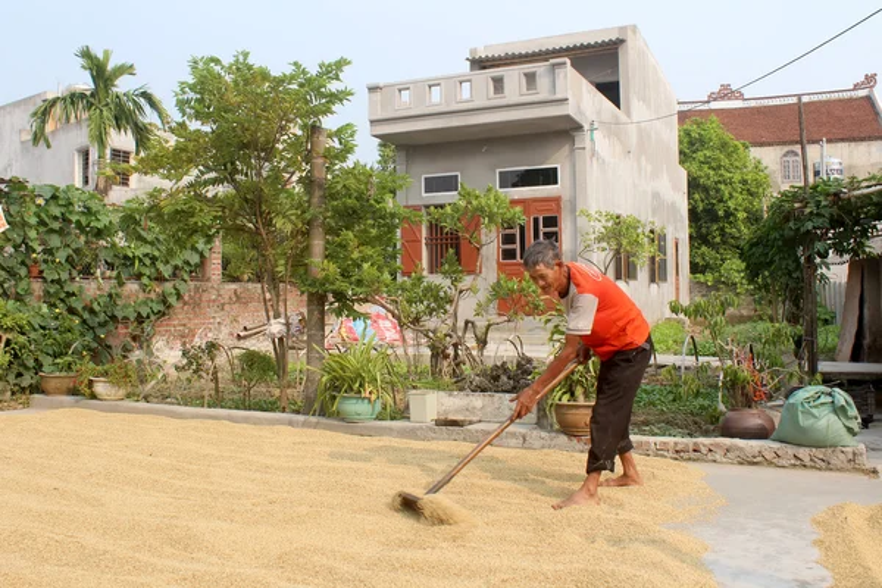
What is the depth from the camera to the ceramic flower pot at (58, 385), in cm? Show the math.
Edges: (39, 384), (76, 384)
Actual span parallel to the image plane ~ 39.5 cm
Apparent span = 76 - 39 = 37 px
Focal length ~ 800 px
Distance = focal length * actual span / apparent span = 800 * 39.5 / 37 = 854.1 cm
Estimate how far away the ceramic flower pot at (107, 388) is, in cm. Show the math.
Edges: (90, 388), (125, 389)
Actual span parallel to the image plane ~ 35.9 cm
Apparent span = sqrt((125 - 90)**2 + (389 - 388)**2) = 35 px
Distance = focal length * actual span / apparent span = 800 * 35.9 / 35 = 820.6 cm
